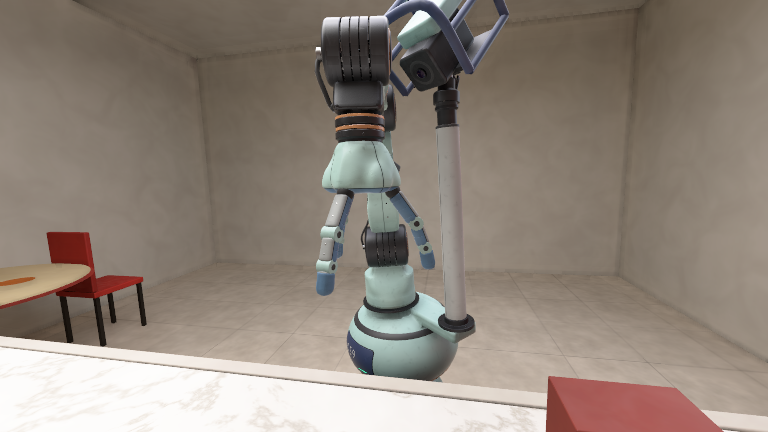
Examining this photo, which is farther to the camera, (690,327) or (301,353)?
(690,327)

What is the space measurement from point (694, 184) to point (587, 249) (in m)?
1.440

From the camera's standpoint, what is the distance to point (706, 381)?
1968 millimetres

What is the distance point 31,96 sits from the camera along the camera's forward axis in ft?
9.273

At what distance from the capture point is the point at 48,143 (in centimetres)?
294.8

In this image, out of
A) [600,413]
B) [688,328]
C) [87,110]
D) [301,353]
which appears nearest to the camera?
[600,413]

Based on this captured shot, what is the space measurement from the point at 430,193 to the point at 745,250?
2935 millimetres

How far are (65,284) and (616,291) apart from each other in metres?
4.983

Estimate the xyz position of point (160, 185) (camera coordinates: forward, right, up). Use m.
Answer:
(4.114, -3.027, 0.413)

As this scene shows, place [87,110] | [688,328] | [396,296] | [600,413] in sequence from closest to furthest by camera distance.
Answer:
[600,413] < [396,296] < [688,328] < [87,110]

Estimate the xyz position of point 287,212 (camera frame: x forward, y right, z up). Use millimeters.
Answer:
(4752, -1509, 55)

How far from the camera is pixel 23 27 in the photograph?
109.14 inches

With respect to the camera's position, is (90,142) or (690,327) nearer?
(690,327)

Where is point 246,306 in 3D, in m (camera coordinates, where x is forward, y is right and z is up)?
(3.311, -1.499, -0.986)

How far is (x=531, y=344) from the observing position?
2.442 meters

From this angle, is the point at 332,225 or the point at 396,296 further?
the point at 396,296

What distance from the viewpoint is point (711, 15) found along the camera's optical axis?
2587 mm

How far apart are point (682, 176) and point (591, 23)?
6.936 ft

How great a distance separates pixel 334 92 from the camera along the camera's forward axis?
344mm

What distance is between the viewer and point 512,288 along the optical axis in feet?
11.949

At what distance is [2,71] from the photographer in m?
2.641

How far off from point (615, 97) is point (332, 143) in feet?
12.088

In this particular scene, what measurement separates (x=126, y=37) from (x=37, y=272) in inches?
117.45
